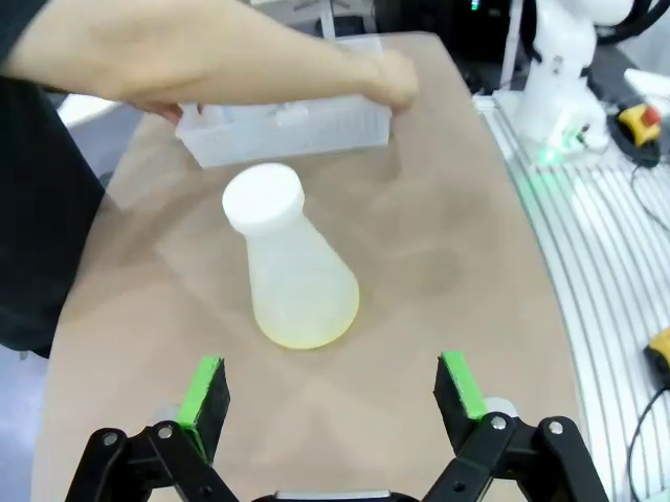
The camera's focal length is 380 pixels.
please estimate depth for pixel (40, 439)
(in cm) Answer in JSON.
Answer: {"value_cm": 31.2}
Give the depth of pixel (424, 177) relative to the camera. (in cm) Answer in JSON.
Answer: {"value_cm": 44.9}
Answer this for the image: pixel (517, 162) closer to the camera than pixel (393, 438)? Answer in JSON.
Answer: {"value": false}
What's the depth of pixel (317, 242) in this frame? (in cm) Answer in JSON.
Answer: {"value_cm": 28.4}
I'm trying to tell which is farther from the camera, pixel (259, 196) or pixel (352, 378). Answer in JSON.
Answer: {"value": "pixel (352, 378)"}
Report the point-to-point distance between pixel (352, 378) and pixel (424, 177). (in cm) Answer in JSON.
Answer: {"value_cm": 25.7}
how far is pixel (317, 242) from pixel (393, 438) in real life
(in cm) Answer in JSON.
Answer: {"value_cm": 17.6}
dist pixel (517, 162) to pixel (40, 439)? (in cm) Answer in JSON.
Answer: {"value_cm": 84.4}
